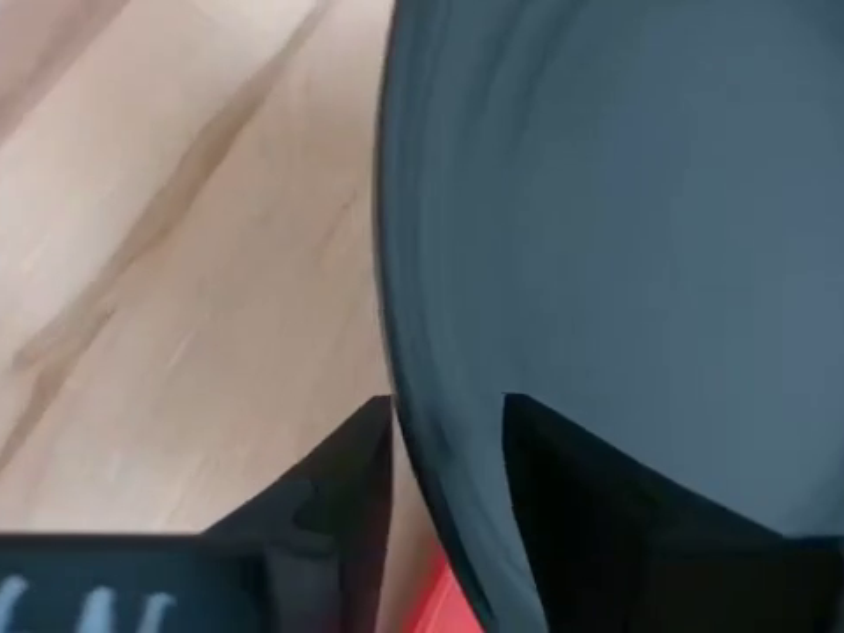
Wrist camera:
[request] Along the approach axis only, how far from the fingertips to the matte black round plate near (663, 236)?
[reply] 2.4 centimetres
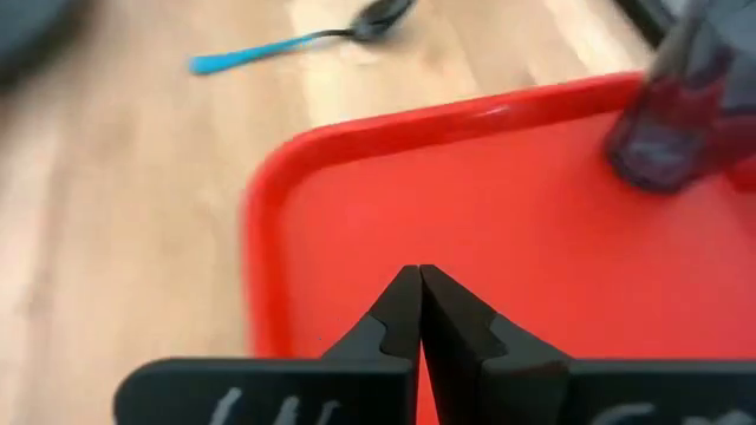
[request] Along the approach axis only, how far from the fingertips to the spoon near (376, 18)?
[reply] 27.1 centimetres
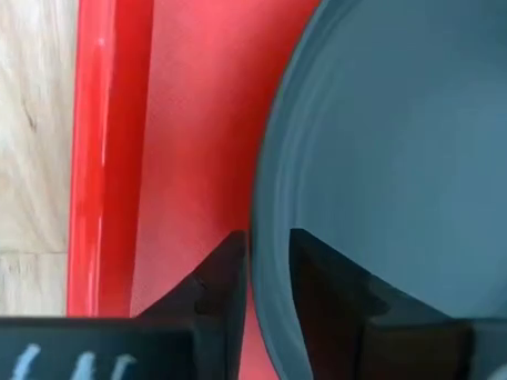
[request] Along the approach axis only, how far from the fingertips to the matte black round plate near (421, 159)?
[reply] 5.7 centimetres
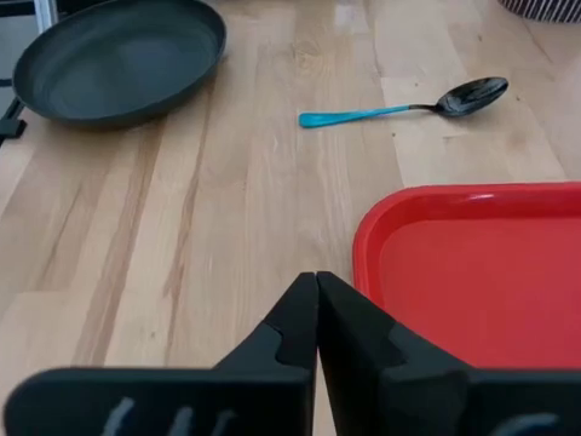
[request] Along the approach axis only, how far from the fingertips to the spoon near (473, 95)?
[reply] 29.6 centimetres
